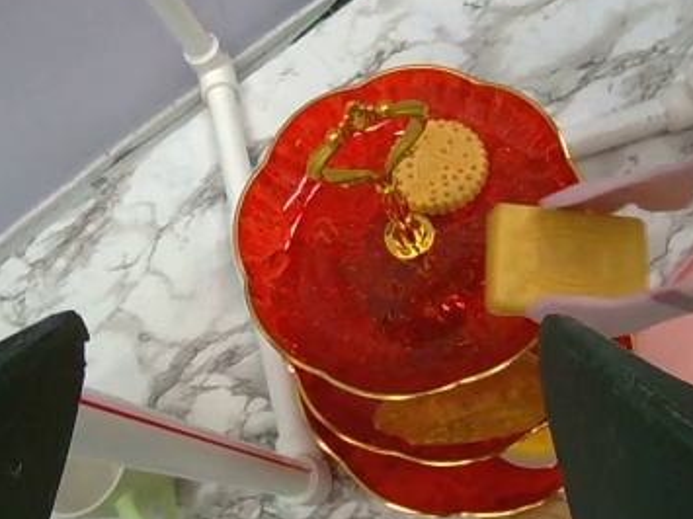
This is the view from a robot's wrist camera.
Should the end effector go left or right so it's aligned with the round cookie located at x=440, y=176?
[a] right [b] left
a
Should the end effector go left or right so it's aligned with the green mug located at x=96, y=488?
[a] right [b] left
b
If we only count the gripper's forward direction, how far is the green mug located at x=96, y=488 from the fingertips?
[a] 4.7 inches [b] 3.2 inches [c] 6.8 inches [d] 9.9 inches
a
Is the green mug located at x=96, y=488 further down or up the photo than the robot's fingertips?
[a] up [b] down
b
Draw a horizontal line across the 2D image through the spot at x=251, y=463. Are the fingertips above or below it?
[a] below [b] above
b
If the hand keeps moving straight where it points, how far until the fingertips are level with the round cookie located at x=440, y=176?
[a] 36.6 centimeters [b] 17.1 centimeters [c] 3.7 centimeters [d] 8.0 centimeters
b
